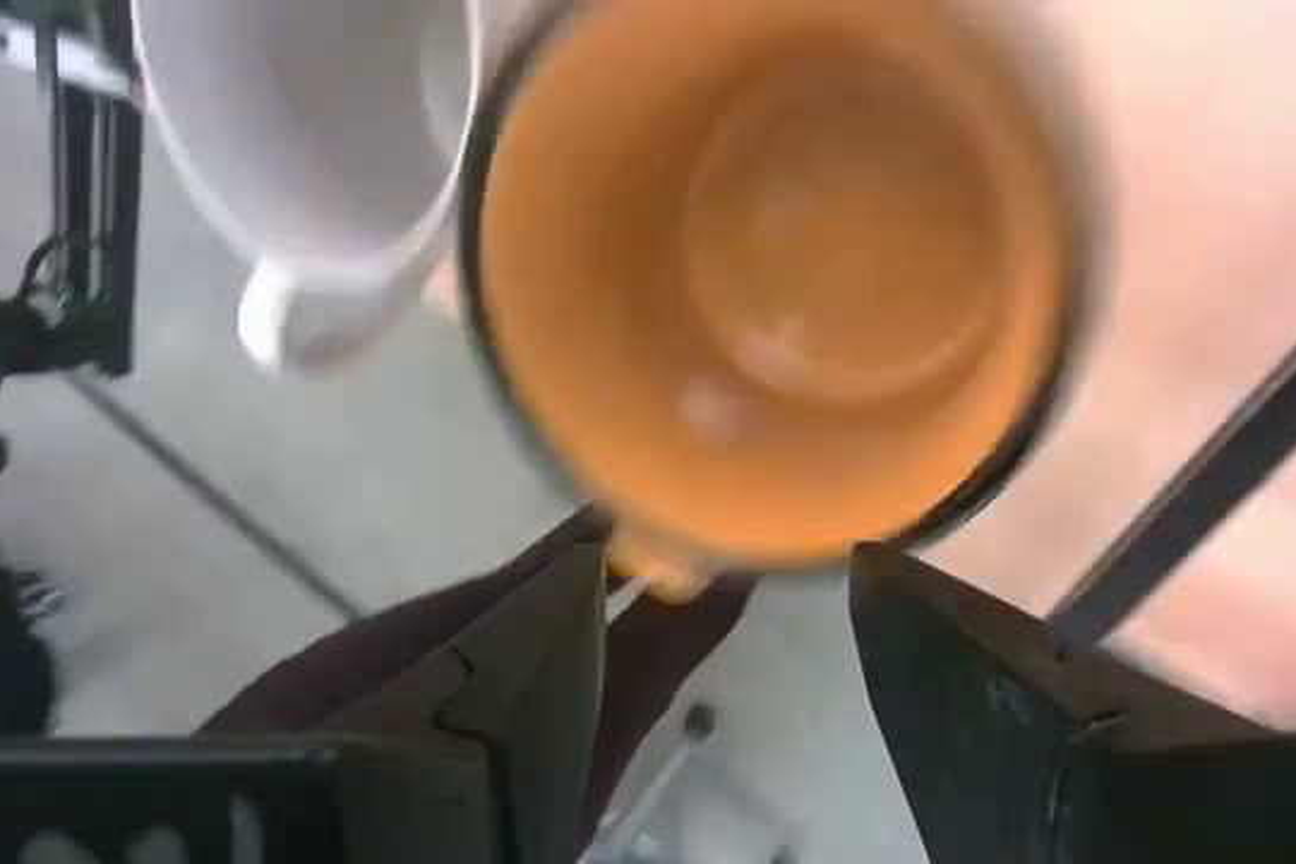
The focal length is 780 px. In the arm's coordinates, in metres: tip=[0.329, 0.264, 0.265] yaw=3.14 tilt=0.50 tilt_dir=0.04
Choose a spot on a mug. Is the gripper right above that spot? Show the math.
Mug: at (274, 87)
Where the gripper would land: (984, 271)
Error right in the image ~ -0.167 m
Error up in the image ~ 0.068 m
Image right, in the arm's axes = (cos(yaw), sin(yaw)) = (cos(3.14), sin(3.14)) = (-1.000, 0.002)
Image up, in the arm's axes = (-sin(yaw), cos(yaw)) = (-0.002, -1.000)
Move = error right * image right + error up * image up = -0.167 * (-1.000, 0.002) + 0.068 * (-0.002, -1.000) = (0.167, -0.068) m
New position = tip + move = (0.329, 0.264) + (0.167, -0.068) = (0.496, 0.196) m
Length of the move = sqrt(0.167**2 + (-0.068)**2) = 0.180 m
Lined up (within 0.02 m)? 0.180 >= 0.02, so no
